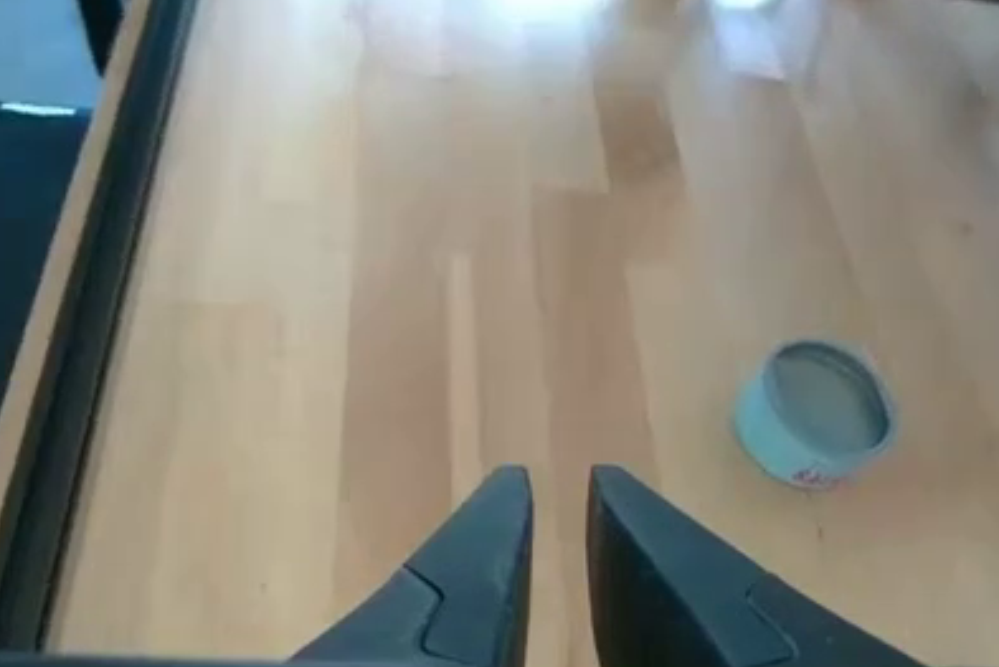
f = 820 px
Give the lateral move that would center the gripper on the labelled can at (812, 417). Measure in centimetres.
right: 14.2
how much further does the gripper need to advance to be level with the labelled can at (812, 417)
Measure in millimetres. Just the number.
248
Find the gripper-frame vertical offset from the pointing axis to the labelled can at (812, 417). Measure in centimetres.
down: 9.8
